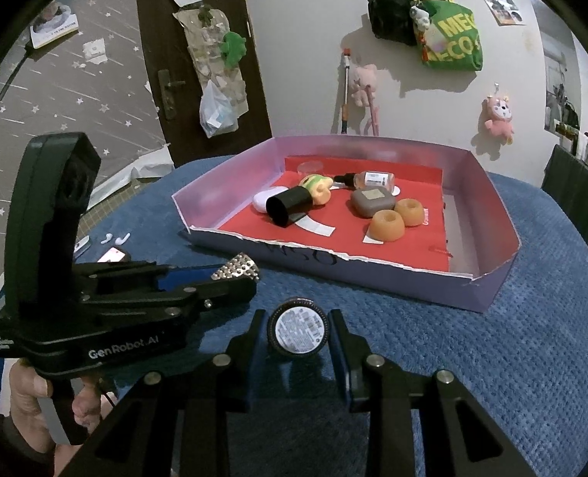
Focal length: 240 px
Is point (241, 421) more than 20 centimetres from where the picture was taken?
no

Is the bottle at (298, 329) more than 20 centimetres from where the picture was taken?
no

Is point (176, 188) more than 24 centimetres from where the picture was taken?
yes

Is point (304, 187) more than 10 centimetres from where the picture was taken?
yes

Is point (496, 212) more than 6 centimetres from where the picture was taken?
yes

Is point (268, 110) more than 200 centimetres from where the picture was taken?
no

